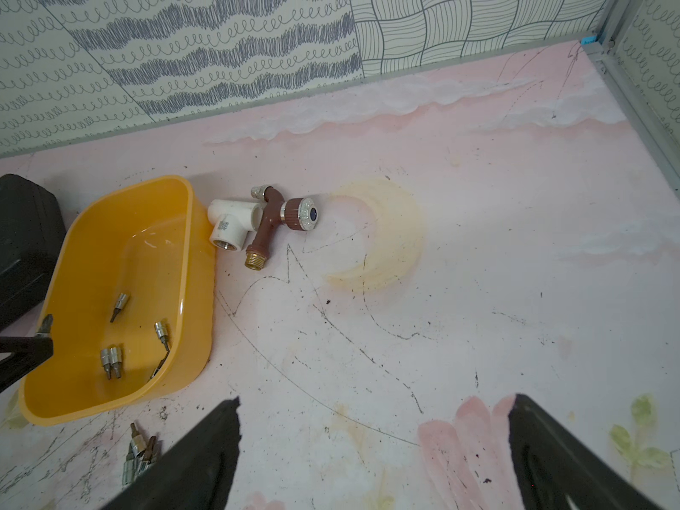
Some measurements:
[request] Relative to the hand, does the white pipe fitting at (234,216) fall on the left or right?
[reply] Left.
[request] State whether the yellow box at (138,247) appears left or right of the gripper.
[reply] For the yellow box at (138,247), it's left.
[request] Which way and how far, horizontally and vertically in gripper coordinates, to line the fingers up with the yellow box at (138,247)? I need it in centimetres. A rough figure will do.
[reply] To center the yellow box at (138,247) on the tool axis, the gripper moves 33 centimetres to the left and 9 centimetres down.
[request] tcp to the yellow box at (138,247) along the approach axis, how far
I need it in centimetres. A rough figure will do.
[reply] Around 29 centimetres to go.
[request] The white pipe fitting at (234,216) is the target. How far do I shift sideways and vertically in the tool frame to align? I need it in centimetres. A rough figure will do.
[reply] Move 17 centimetres to the left and 4 centimetres down.
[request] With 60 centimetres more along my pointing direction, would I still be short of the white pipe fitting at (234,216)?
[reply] nope
